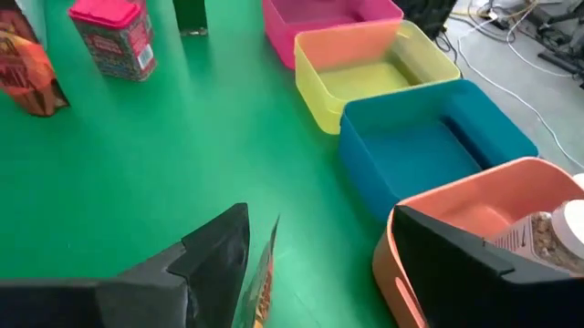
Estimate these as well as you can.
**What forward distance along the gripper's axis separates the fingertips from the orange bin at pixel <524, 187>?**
About 0.180 m along the axis.

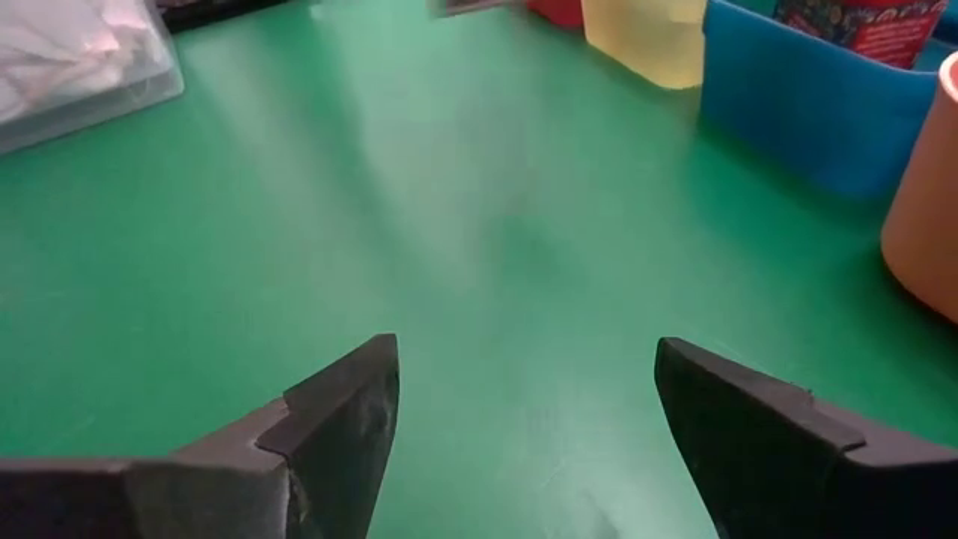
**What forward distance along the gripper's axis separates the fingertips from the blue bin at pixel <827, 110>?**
About 0.134 m along the axis.

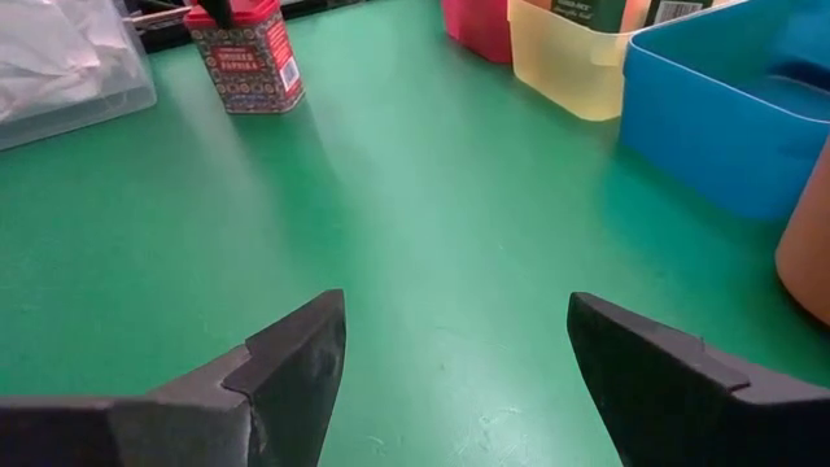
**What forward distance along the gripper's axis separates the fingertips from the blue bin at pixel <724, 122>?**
About 0.124 m along the axis.

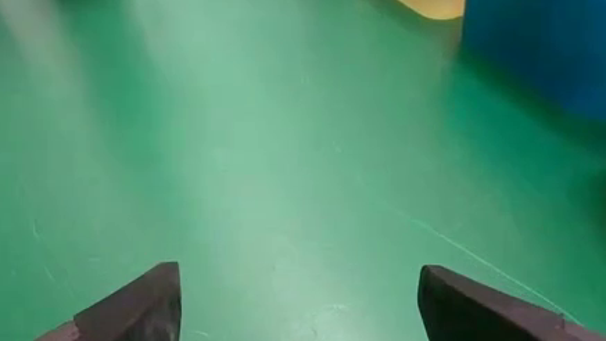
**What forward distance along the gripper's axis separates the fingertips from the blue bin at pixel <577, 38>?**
About 0.137 m along the axis.

